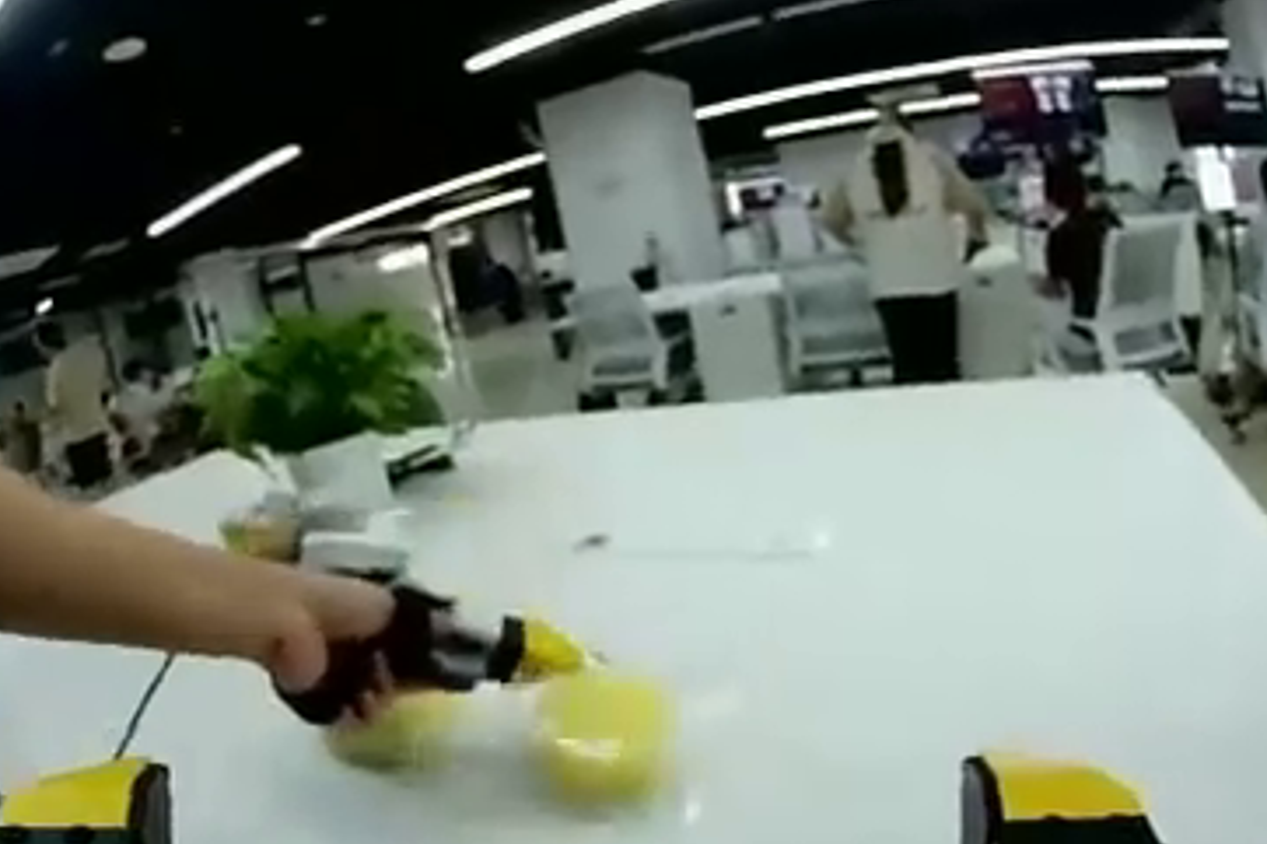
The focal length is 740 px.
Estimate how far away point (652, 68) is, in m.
5.47
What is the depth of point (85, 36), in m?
2.53
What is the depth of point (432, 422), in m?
1.09
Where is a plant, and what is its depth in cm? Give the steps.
Location: (320, 379)
Edge pixels: (301, 312), (329, 439)
Span in the image = √((329 - 301)² + (439 - 312)²) = 130 px
Physical span ≈ 18.2 cm
Depth = focal length × physical span / span in the image = 740 × 18.2 / 130 = 103.6 cm
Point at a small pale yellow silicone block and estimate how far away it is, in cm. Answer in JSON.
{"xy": [607, 723], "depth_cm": 41.3}
